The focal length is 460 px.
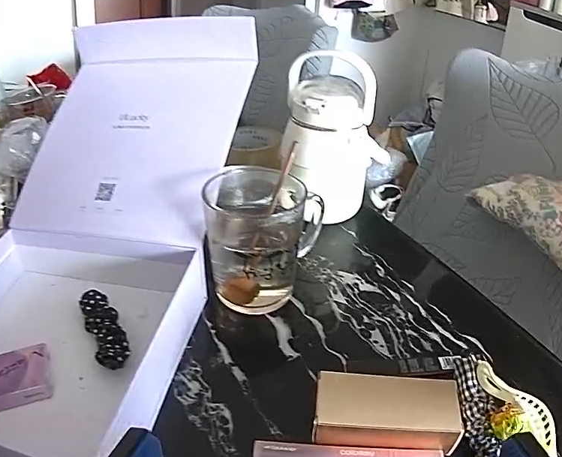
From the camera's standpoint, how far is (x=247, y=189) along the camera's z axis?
420mm

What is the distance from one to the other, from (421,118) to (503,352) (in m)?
1.908

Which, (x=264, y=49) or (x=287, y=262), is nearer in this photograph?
(x=287, y=262)

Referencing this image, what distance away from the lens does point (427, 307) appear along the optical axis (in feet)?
1.395

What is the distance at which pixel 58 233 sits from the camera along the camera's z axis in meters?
0.419

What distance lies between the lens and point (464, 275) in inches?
24.49

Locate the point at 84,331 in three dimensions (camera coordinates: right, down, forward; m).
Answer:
(-0.180, 0.087, 0.383)

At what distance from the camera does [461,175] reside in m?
0.649

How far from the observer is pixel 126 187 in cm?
42.7

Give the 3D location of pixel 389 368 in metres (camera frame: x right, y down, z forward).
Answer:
(0.089, 0.115, 0.361)

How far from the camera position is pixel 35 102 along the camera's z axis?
0.669 meters

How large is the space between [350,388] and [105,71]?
0.445 meters

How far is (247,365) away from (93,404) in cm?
13.0

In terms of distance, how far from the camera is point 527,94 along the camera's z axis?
586mm

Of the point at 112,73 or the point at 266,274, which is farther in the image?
the point at 112,73

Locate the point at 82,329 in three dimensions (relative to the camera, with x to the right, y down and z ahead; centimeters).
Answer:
(-18.3, 8.5, 38.5)

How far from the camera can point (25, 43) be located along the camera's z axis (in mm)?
893

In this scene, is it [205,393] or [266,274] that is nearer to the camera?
[205,393]

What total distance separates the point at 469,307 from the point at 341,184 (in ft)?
0.630

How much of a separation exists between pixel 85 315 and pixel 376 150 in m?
0.360

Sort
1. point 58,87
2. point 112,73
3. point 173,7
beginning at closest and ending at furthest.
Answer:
point 112,73
point 58,87
point 173,7

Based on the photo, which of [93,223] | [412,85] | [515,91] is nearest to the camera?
[93,223]

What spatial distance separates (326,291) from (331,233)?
102 millimetres
